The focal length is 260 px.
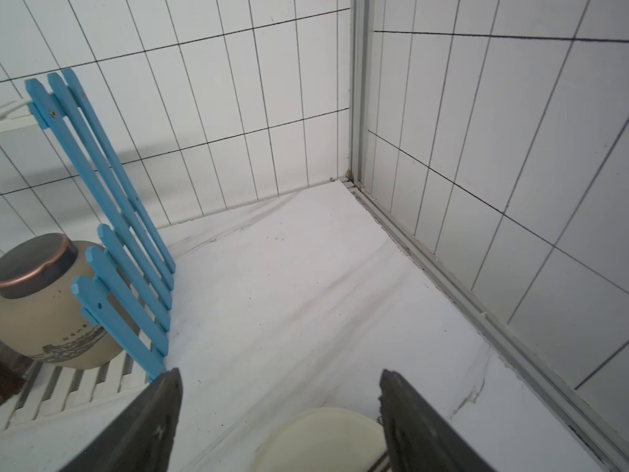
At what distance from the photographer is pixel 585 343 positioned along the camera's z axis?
307 mm

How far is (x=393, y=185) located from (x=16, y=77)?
0.674 metres

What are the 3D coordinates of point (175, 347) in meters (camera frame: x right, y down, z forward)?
(-0.185, 0.138, 0.329)

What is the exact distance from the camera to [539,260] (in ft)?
1.075

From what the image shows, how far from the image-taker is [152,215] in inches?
21.81

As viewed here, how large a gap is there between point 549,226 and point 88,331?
496 mm

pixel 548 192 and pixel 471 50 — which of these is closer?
pixel 548 192

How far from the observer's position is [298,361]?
31.3 centimetres

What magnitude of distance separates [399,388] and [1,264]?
14.28 inches

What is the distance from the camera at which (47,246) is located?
0.238 m

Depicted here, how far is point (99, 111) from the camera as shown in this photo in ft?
1.389

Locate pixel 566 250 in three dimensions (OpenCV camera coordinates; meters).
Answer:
(0.250, 0.014, 0.302)

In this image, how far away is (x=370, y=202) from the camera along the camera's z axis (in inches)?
23.13

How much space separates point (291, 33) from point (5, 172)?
22.77 inches

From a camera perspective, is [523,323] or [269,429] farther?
[523,323]

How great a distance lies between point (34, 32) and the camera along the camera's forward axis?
34.4cm

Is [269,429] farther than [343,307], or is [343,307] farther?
[343,307]

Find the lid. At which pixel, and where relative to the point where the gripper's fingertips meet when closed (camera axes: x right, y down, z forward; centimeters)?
(321, 432), offset (1.5, 6.1, 6.8)
